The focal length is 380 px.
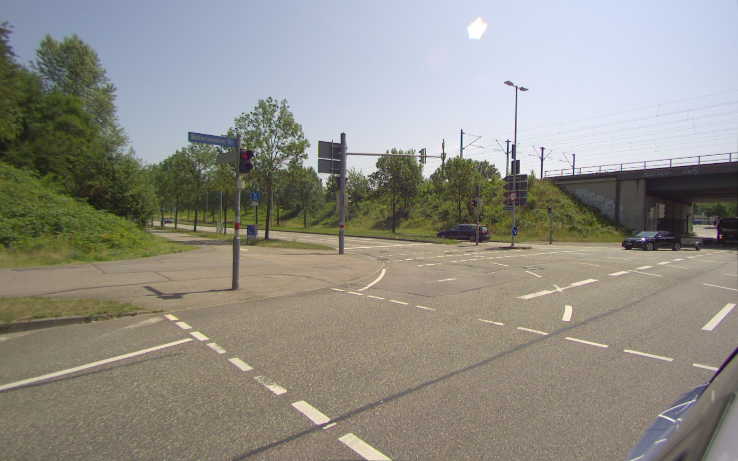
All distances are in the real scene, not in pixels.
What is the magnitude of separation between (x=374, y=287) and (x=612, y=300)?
525cm

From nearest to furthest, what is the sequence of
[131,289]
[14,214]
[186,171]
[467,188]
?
[131,289] < [14,214] < [467,188] < [186,171]

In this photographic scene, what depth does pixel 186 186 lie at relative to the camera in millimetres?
45356

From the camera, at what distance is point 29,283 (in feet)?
26.9

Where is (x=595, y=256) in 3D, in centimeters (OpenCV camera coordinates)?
(1127, 140, 1859)

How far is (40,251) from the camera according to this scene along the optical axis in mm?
12498

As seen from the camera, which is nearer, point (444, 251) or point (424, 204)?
point (444, 251)

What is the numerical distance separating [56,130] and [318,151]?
77.8 ft

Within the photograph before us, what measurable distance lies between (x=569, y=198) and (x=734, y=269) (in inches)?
1197

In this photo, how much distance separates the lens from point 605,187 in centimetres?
4200

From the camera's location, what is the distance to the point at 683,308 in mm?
7173

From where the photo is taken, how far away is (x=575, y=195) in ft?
146

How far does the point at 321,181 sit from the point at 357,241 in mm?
38936

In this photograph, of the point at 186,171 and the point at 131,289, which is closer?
the point at 131,289

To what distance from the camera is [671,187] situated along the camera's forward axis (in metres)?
38.6

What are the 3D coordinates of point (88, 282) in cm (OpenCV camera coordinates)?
(-626, 123, 867)

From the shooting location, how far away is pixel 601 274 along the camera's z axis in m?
12.1

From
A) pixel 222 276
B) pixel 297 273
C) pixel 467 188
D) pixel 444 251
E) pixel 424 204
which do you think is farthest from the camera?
pixel 424 204

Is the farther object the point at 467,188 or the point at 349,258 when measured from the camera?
the point at 467,188

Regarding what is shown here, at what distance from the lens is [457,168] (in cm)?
4092

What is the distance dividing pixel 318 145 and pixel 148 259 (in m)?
9.75

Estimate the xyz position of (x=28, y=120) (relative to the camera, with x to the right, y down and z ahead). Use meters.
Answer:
(-25.23, -7.66, 28.65)

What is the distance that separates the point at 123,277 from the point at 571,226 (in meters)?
38.7
